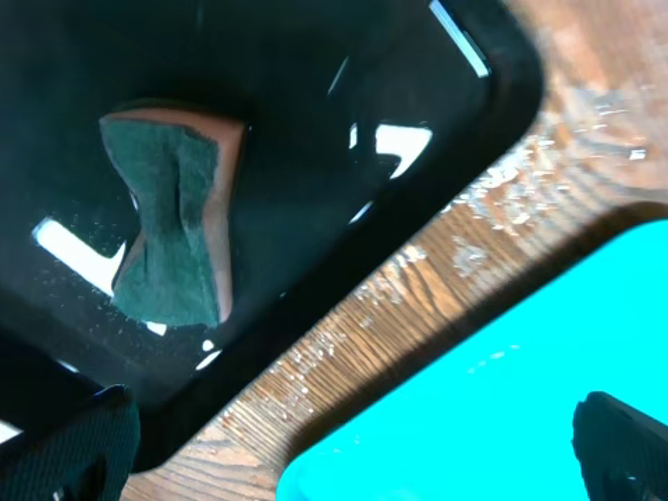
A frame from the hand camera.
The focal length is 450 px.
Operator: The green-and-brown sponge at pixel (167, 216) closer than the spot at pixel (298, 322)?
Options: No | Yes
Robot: Yes
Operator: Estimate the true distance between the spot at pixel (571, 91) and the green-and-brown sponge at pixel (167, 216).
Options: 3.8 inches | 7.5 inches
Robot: 7.5 inches
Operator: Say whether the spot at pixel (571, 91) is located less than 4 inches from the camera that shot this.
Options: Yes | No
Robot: No
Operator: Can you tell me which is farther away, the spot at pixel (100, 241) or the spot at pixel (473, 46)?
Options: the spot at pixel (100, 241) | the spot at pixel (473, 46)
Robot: the spot at pixel (100, 241)
